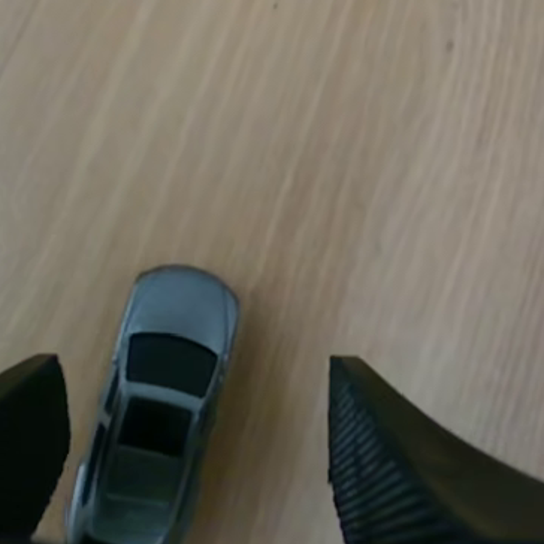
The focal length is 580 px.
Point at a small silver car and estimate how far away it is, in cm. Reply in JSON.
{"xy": [156, 431], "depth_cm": 12.1}
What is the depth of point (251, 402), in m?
0.146
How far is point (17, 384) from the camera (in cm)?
10.4
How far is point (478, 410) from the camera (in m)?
0.152
